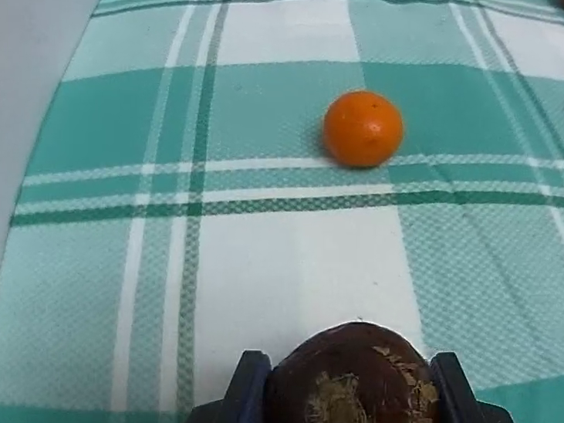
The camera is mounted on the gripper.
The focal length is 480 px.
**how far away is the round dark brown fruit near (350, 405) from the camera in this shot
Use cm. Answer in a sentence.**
The distance from the camera to the round dark brown fruit near (350, 405) is 9.7 cm.

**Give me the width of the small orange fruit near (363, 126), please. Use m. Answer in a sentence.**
Width-wise, the small orange fruit near (363, 126) comes in at 0.033 m.

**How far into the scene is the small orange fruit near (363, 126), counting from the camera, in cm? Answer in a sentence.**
The small orange fruit near (363, 126) lies at roughly 18.4 cm from the camera.

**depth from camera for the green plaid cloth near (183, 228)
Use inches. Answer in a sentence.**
The estimated depth of the green plaid cloth near (183, 228) from the camera is 6.9 in.

